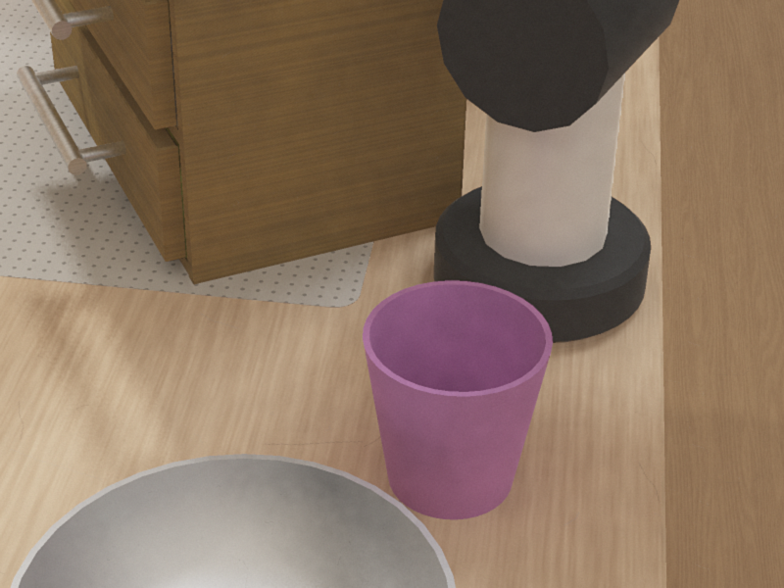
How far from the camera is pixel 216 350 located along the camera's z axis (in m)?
0.839

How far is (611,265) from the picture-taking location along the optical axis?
847 mm

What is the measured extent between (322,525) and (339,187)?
0.250 meters

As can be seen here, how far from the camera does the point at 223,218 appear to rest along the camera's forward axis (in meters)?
0.869

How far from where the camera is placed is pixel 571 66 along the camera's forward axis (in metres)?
0.752

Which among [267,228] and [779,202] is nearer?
[267,228]

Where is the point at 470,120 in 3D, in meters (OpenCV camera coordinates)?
(0.051, -0.113, 1.040)

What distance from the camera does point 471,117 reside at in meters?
1.043

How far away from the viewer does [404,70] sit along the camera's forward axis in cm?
86.6

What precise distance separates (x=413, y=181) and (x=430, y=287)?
178 mm

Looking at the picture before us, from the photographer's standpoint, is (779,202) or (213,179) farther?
(779,202)

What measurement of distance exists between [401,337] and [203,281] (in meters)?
0.179

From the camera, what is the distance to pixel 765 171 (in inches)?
87.15

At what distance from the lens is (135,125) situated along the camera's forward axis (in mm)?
874

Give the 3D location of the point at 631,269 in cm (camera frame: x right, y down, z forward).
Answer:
(12.7, -1.3, 84.6)

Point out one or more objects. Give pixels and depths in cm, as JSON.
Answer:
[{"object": "cup", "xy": [449, 430], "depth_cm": 69.5}]

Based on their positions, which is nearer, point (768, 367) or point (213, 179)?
point (213, 179)

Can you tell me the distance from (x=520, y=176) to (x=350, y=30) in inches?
4.68
